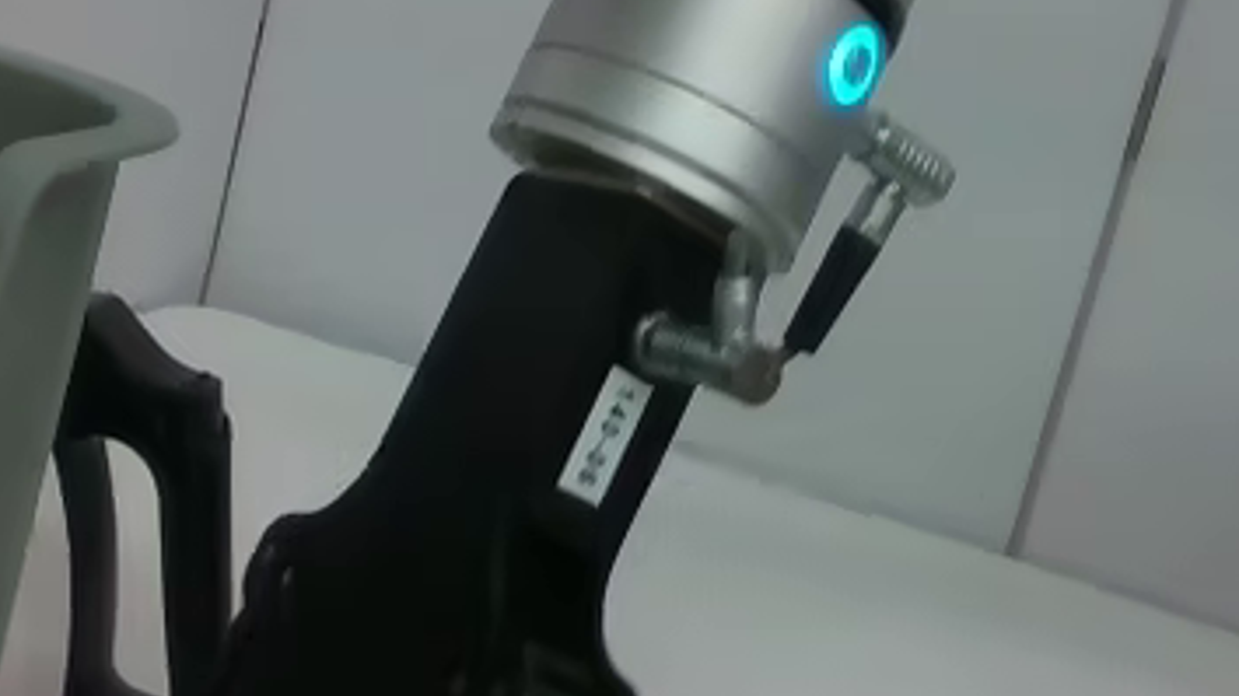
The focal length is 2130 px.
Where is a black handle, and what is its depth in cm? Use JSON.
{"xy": [138, 400], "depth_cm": 49.1}
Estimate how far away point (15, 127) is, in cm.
37.4
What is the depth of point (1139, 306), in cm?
89.2
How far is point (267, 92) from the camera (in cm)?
99.3
